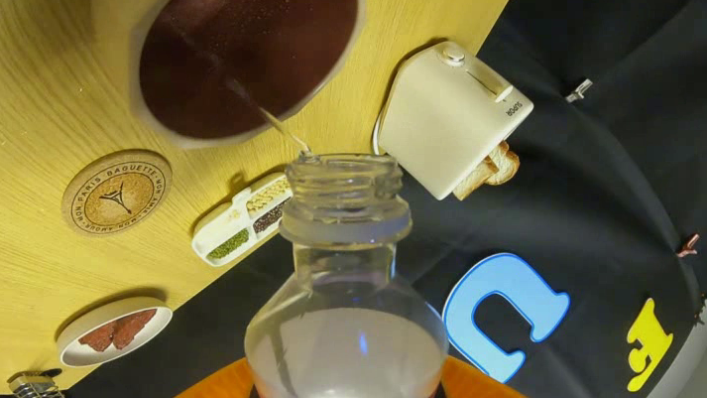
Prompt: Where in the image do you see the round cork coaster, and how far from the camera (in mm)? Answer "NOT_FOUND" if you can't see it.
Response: x=116, y=192, 190 millimeters

